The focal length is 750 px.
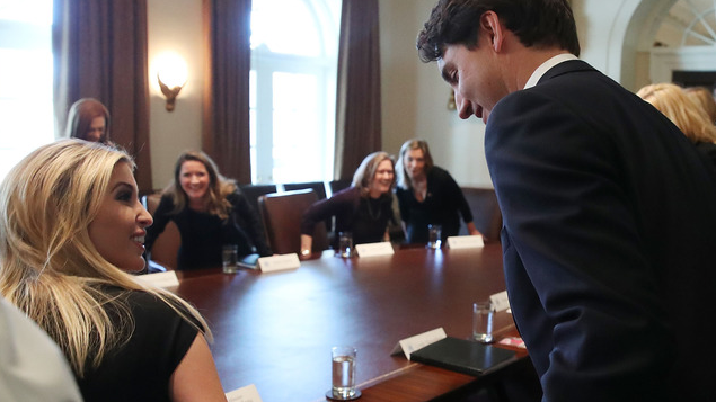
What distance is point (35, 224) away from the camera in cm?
131

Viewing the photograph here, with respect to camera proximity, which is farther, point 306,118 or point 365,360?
point 306,118

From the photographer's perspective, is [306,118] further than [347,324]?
Yes

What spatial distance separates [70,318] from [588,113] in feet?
2.78

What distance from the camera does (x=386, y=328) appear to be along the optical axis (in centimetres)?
242

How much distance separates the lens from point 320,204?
4483 millimetres

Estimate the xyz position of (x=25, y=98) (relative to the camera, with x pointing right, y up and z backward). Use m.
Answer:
(-2.36, 0.73, -5.32)

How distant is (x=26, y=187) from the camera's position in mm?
1312

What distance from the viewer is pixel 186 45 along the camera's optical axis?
5902mm

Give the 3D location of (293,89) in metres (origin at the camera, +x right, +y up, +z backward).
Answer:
(-0.62, 1.08, -7.27)

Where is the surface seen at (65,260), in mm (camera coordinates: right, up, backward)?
(-516, -106, -1318)

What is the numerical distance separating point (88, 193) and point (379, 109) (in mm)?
6285

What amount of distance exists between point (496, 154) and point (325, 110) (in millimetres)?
6804

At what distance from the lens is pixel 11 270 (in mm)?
1321

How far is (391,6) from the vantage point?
7772mm

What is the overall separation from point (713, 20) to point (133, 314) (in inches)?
258

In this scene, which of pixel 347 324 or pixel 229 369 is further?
pixel 347 324

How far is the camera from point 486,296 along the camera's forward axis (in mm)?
2918

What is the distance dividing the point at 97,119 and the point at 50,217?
2914mm

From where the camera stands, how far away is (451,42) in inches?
44.3

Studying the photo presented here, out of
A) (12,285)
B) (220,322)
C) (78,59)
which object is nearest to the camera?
(12,285)

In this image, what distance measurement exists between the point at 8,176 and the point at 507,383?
1.41 m

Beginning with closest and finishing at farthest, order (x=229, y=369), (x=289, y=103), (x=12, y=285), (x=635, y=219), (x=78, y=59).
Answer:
(x=635, y=219) < (x=12, y=285) < (x=229, y=369) < (x=78, y=59) < (x=289, y=103)
